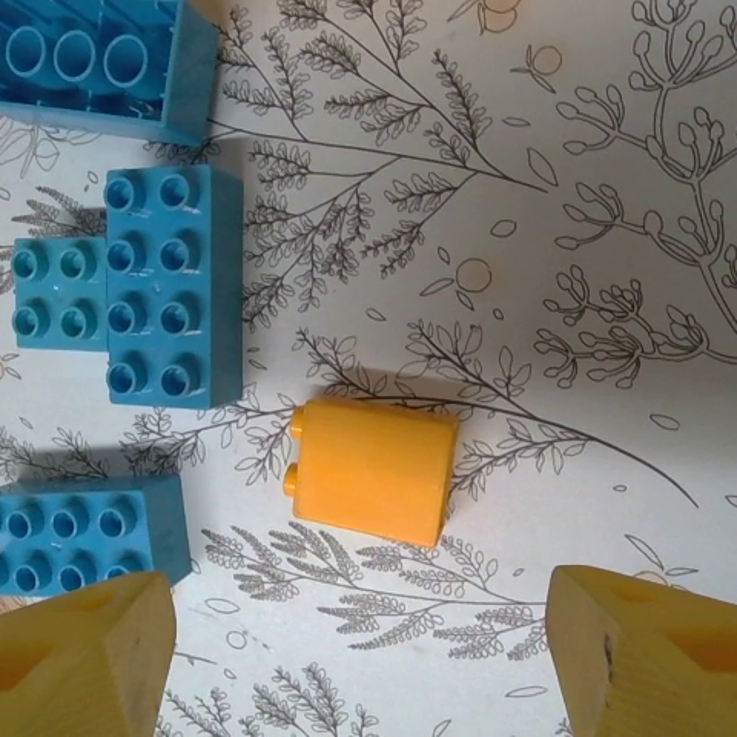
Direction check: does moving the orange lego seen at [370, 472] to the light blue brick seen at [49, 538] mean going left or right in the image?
left
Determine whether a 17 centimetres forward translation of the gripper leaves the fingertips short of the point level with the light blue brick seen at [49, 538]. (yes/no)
no
